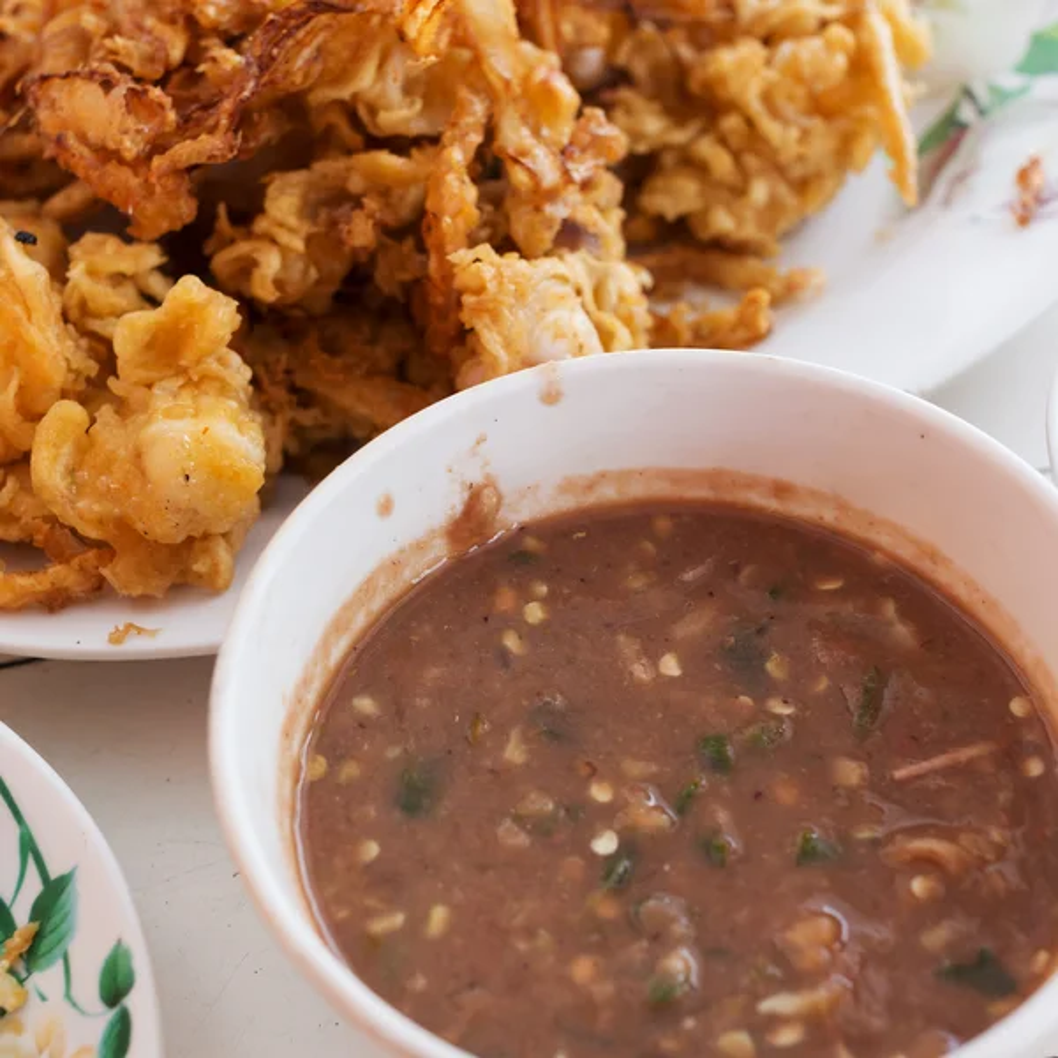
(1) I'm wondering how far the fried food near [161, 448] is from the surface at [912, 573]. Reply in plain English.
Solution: Straight-line distance, the surface at [912, 573] to the fried food near [161, 448]: 10.9 centimeters.
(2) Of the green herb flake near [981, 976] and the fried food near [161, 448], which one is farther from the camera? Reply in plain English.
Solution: Seen from the camera, of the fried food near [161, 448] and the green herb flake near [981, 976] the further one is the fried food.
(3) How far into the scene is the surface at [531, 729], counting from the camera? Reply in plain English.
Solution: Relative to the camera, the surface at [531, 729] sits at a depth of 24.9 centimeters.
